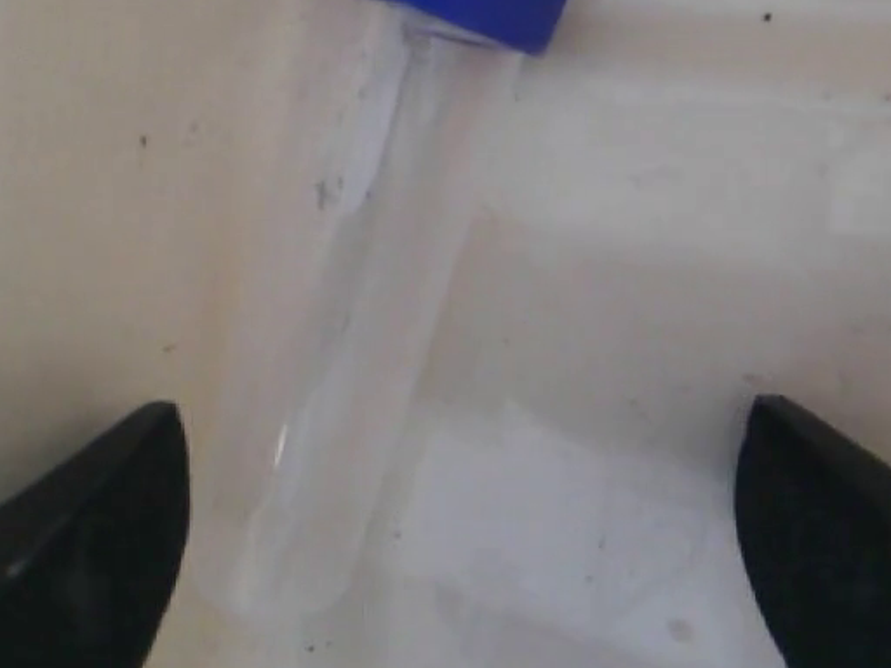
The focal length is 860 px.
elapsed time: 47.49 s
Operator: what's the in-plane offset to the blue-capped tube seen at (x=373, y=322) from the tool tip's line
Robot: Left 0.6 inches, then up 0.4 inches.
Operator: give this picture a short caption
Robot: close-up of a clear tube with a blue top
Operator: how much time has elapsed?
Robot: 47.49 seconds
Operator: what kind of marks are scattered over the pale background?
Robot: there are small dark specks and smudges dotted around it.
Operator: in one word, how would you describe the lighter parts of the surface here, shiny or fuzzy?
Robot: shiny
